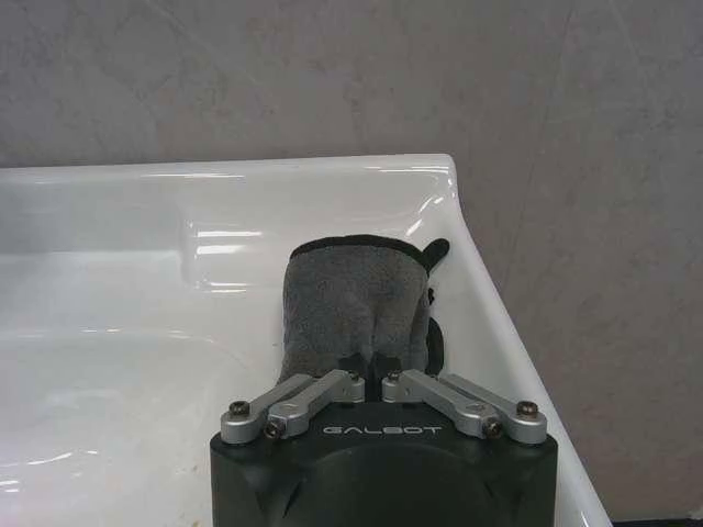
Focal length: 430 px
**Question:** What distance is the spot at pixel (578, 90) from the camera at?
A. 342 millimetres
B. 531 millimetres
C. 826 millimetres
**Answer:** A.

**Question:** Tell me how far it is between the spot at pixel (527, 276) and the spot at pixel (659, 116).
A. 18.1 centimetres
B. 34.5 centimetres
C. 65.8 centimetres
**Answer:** A.

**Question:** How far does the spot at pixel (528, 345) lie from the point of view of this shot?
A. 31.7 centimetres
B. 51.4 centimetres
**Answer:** B.

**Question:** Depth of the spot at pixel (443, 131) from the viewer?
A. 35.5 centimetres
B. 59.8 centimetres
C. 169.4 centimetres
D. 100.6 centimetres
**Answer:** A.

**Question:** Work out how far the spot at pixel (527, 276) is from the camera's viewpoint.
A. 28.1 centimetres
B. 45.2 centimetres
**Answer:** B.

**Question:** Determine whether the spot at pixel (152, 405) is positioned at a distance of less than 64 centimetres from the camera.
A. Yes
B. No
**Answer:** A.

